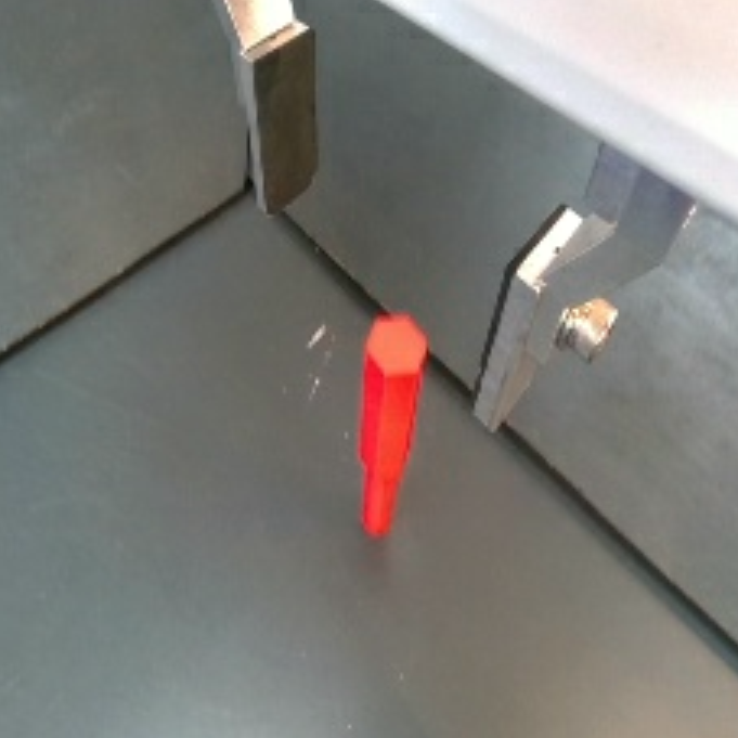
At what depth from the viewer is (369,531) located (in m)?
0.256

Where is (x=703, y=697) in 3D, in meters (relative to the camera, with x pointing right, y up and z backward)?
(0.149, -0.110, -0.229)

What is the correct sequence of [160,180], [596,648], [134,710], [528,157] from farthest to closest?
[160,180] > [528,157] > [596,648] > [134,710]

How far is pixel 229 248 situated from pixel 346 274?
85 millimetres

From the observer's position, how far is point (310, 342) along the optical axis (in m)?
0.318

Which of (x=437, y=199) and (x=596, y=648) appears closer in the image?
(x=596, y=648)

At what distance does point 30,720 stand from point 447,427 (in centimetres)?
22.4

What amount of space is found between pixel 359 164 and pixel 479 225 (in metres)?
0.091

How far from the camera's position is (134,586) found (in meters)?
0.236

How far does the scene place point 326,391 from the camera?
30.0 cm

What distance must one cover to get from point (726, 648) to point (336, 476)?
19.4cm

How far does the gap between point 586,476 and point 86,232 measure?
31.6 cm

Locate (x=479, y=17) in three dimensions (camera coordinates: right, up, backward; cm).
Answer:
(1.7, 4.0, -7.9)

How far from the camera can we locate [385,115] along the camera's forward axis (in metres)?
0.330

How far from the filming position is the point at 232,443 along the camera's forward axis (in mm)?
279

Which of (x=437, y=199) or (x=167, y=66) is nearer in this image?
(x=437, y=199)

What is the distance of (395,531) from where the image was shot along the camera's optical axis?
0.851ft

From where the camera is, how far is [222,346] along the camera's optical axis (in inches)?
12.30

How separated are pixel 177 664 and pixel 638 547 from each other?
22.2 cm

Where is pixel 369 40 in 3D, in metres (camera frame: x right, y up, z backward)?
(0.000, 0.161, -0.335)

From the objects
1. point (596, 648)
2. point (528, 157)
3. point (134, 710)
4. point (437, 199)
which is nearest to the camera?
point (134, 710)

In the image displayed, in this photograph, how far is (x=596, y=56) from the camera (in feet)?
0.229

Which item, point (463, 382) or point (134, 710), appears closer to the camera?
point (134, 710)
